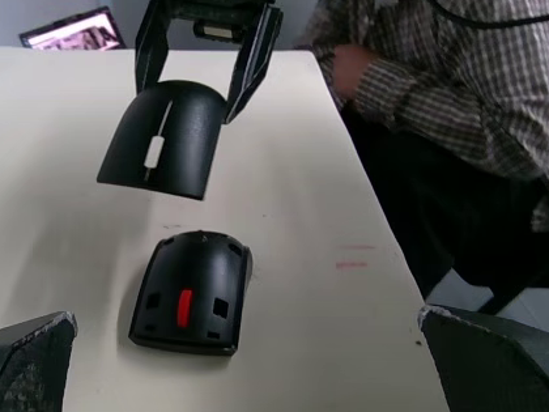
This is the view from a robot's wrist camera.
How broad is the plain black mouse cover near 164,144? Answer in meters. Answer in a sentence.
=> In reality, the plain black mouse cover near 164,144 is 0.051 m wide.
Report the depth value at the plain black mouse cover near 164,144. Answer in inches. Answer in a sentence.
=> The distance between the lens and the plain black mouse cover near 164,144 is 9.9 in.
